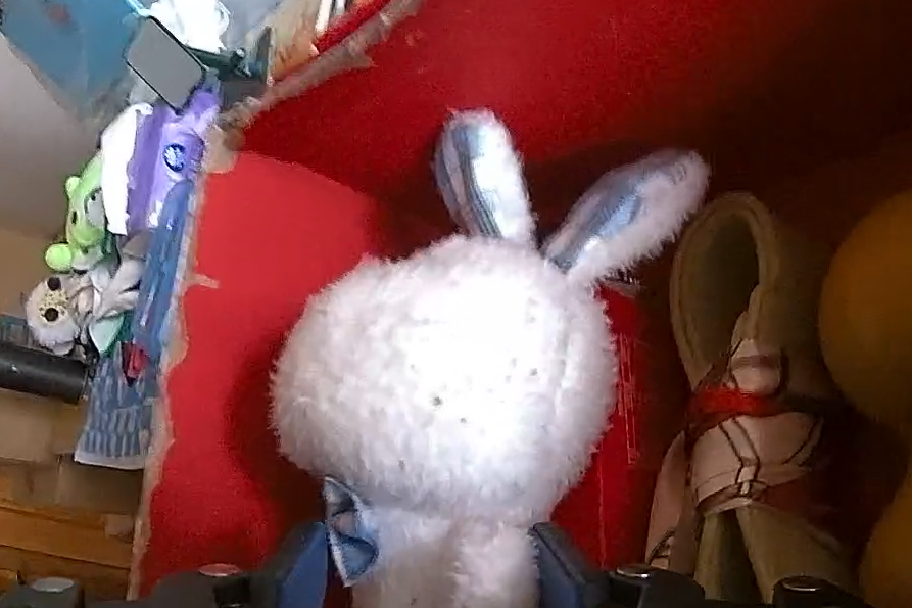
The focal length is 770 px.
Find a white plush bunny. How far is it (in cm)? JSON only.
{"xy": [448, 381], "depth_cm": 15.3}
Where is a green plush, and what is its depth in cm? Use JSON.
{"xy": [85, 242], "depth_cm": 84.9}
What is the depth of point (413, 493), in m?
0.15
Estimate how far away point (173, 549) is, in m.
0.20
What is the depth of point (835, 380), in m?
0.15
